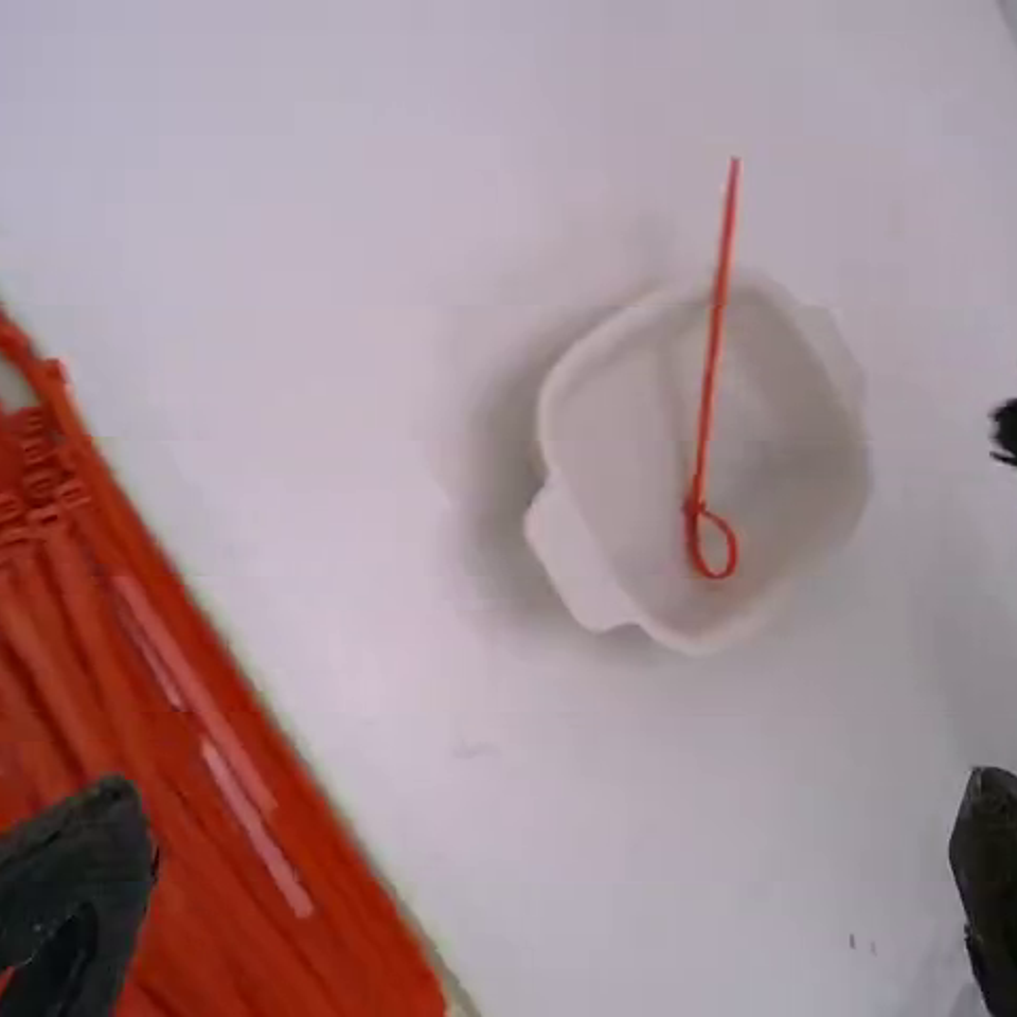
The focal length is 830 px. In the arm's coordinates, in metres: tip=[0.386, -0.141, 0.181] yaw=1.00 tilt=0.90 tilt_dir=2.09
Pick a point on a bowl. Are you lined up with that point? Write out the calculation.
Bowl: pixel (787, 435)
Where the gripper would land, going straight down: (233, 797)
Error right in the image: about 0.268 m
Error up in the image: about 0.184 m
Image right, in the arm's axes = (cos(yaw), sin(yaw)) = (cos(1.00), sin(1.00)) = (0.540, 0.841)
Image up, in the arm's axes = (-sin(yaw), cos(yaw)) = (-0.841, 0.540)
Move = error right * image right + error up * image up = 0.268 * (0.540, 0.841) + 0.184 * (-0.841, 0.540) = (-0.010, 0.325) m
Target = tip + move = (0.386, -0.141) + (-0.010, 0.325) = (0.376, 0.184) m
Distance to move = sqrt((-0.010)^2 + 0.325^2) = 0.325 m
Lined up (within 0.02 m)? 0.325 >= 0.02, so no
